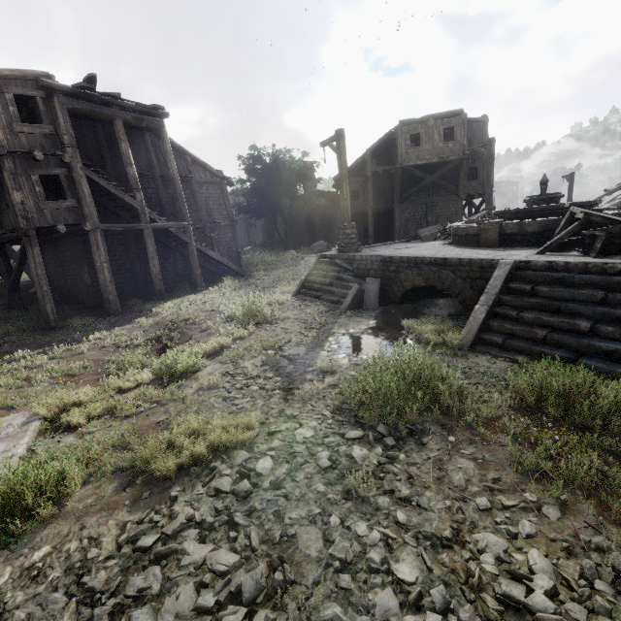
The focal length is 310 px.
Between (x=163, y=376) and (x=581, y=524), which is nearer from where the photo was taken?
(x=581, y=524)

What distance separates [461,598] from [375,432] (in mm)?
1995

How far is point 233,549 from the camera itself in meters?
2.88

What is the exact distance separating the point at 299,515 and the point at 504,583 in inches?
69.6

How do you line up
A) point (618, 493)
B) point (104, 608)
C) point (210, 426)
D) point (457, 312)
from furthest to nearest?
point (457, 312) → point (210, 426) → point (618, 493) → point (104, 608)

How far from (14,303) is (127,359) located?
436 inches

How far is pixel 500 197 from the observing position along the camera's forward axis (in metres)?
65.9

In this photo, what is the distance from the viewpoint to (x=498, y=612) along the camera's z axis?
7.25 feet

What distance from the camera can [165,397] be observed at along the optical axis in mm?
5766

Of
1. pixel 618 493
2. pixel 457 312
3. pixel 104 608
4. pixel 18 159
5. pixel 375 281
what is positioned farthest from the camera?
pixel 18 159

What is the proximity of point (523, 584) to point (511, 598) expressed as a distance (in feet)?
0.67

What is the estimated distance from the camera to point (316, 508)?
3199 mm

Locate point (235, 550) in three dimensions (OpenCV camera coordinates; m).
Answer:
(-0.70, 2.22, 2.87)

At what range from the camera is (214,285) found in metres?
17.8

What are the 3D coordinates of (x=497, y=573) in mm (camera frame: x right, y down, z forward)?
(1462, 2061, 2430)

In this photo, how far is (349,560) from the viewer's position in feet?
8.70

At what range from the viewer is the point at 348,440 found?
4.16 m

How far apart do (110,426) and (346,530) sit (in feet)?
14.0

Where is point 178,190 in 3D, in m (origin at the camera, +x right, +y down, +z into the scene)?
(-7.15, -6.47, 16.77)

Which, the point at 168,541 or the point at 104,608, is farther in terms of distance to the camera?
the point at 168,541

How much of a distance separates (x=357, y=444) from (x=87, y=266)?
656 inches

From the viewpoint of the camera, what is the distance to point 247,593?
8.12 feet

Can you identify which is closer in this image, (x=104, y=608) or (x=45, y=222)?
(x=104, y=608)
